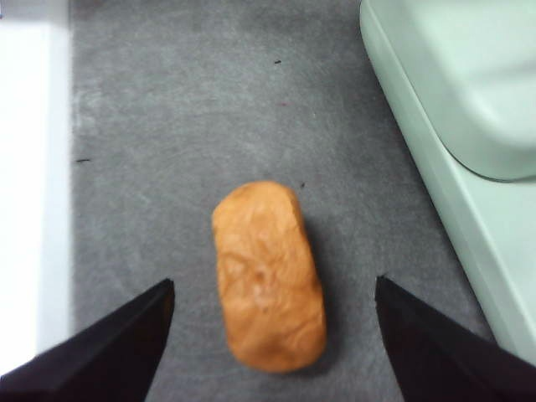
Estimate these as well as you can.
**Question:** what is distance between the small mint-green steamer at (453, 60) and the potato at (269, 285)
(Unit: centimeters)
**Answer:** About 13.7 centimeters.

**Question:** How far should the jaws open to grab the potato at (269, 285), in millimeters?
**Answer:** About 46 millimeters.

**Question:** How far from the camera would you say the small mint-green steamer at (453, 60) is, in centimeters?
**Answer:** About 18.1 centimeters.

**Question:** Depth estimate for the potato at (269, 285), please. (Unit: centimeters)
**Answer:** About 16.9 centimeters.

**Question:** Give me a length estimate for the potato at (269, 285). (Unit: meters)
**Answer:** About 0.090 meters.

